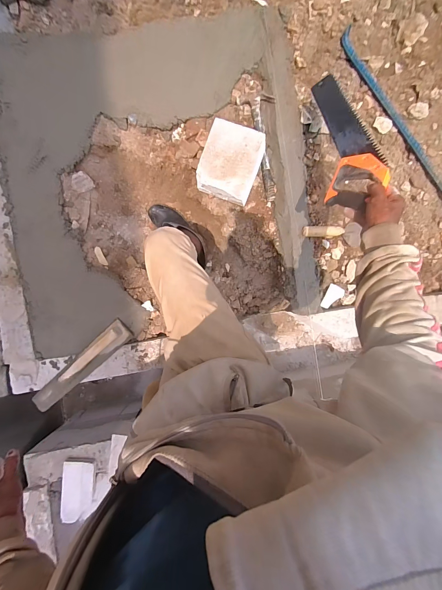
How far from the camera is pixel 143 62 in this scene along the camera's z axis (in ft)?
3.259

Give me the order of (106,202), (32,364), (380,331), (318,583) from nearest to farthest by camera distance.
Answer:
1. (318,583)
2. (380,331)
3. (32,364)
4. (106,202)

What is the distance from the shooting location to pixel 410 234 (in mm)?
1002

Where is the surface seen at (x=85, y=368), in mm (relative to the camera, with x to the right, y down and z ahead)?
(-442, 237, 928)

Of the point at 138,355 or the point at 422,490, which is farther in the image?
the point at 138,355

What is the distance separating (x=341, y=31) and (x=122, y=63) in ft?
2.537

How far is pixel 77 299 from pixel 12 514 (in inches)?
23.40

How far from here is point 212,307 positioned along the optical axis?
0.554 metres

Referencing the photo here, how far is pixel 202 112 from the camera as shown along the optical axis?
99.4cm

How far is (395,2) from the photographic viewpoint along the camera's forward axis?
1.032m

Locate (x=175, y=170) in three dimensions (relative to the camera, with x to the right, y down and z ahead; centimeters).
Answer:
(-16.3, -45.0, 103.5)

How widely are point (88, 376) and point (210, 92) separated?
42.13 inches

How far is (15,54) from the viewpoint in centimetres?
98.4

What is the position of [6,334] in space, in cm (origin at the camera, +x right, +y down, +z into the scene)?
(-71.4, 13.0, 95.2)

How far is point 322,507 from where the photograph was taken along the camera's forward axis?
0.306ft

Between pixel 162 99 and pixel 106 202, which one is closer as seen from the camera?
pixel 162 99

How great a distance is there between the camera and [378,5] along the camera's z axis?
1036 mm

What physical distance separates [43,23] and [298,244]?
141.4 cm

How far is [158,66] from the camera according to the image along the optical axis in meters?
1.003

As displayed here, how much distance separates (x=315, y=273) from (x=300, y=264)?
6.6cm

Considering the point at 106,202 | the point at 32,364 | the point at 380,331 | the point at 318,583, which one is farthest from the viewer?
the point at 106,202

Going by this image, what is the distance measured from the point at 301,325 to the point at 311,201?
488mm
